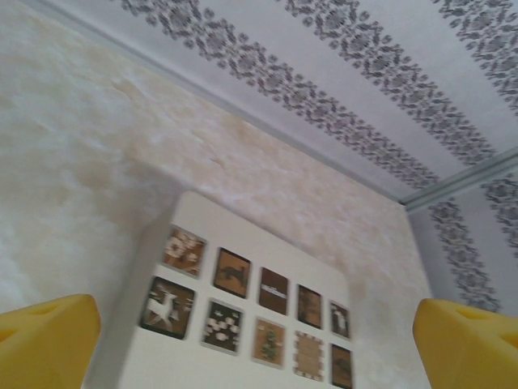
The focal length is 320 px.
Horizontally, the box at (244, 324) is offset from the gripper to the left.
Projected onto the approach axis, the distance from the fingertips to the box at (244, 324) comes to 131 millimetres.
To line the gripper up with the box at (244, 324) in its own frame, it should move 10 millimetres left and 150 millimetres down.
